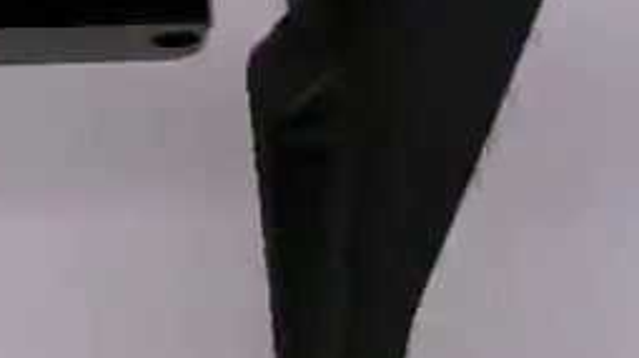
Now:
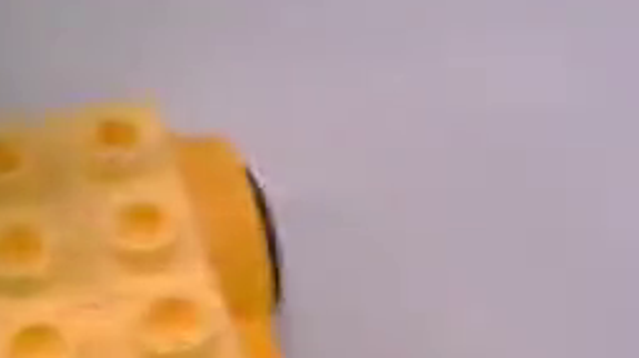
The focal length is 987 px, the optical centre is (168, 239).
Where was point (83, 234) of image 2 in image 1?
out of view
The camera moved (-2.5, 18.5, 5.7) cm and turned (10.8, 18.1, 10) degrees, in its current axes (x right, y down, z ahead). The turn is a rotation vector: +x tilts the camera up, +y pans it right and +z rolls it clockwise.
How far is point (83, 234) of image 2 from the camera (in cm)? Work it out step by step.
Match in image 1: out of view, so can't triangulate
Depth by eye ≈ 13.0 cm
